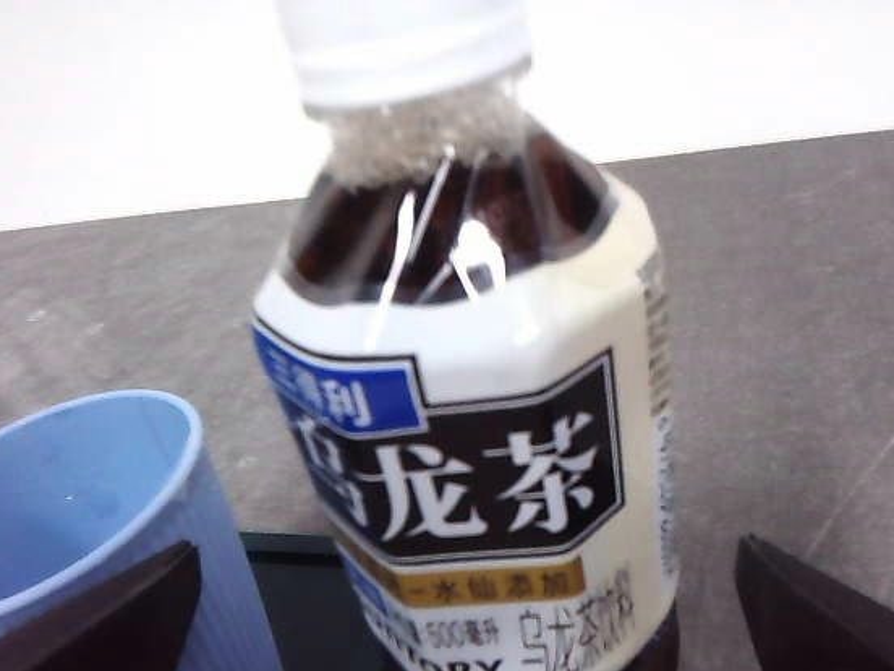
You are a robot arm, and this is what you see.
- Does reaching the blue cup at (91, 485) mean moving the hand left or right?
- Left.
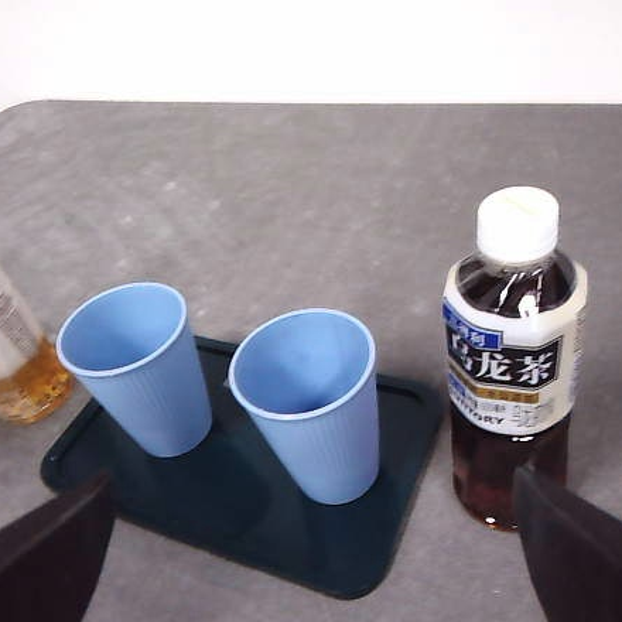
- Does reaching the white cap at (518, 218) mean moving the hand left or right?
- Right.
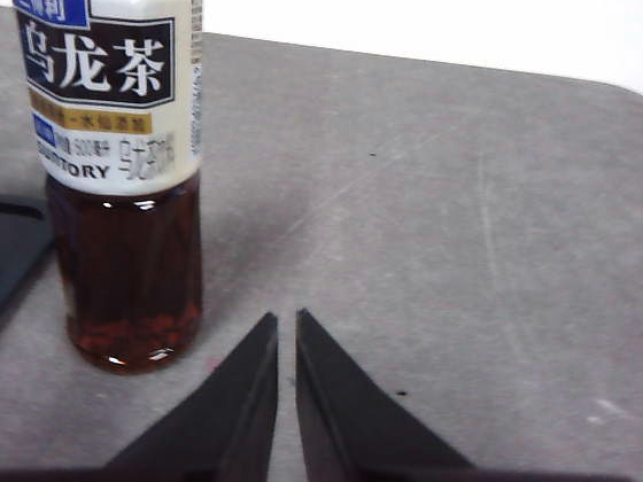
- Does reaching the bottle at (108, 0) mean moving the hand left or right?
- Left.
